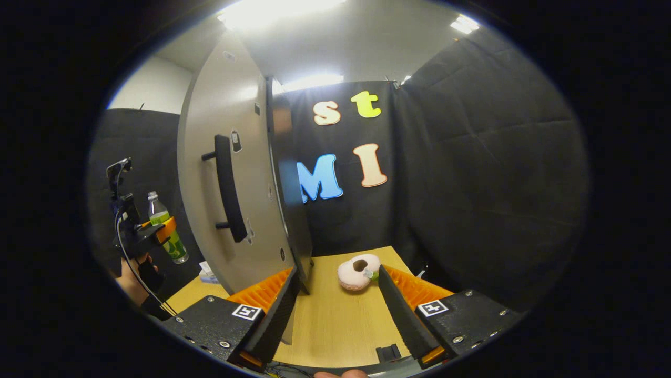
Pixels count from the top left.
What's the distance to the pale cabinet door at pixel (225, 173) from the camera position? 15.7 cm
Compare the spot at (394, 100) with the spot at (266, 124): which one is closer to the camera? the spot at (266, 124)
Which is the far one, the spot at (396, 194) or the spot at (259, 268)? the spot at (396, 194)
